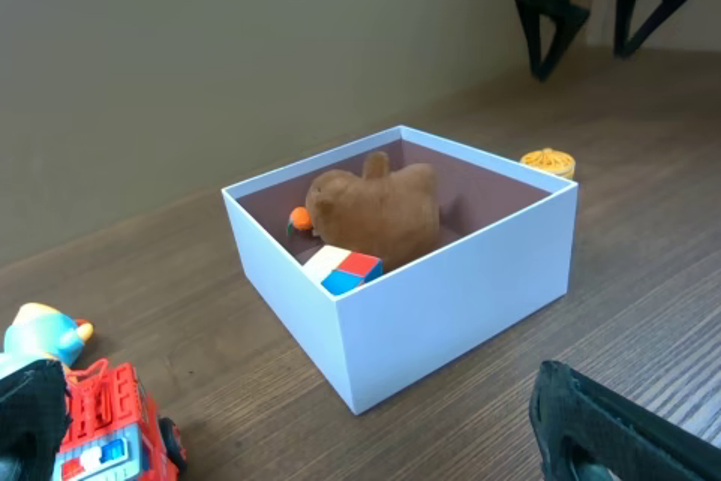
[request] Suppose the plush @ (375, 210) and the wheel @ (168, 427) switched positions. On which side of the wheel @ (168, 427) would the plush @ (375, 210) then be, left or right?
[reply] left
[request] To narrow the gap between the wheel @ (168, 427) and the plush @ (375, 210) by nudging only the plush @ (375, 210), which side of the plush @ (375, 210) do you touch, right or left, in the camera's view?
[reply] right
